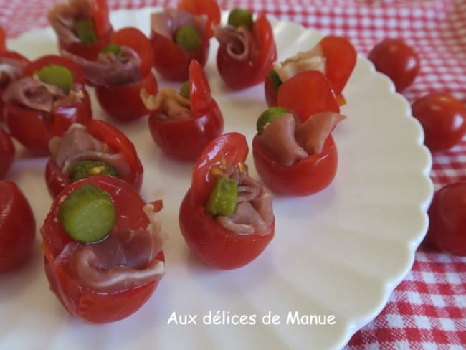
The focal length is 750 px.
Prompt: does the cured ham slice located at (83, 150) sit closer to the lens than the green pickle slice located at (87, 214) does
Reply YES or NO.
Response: NO

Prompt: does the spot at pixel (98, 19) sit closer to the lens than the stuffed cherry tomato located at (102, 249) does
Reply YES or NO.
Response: NO

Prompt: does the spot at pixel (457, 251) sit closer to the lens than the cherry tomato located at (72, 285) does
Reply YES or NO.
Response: NO

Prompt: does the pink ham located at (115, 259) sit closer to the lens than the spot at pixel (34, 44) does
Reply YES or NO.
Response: YES

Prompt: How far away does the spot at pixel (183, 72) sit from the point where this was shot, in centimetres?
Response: Approx. 29.3 cm

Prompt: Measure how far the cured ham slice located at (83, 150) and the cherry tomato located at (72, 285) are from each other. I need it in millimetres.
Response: Approx. 52 mm

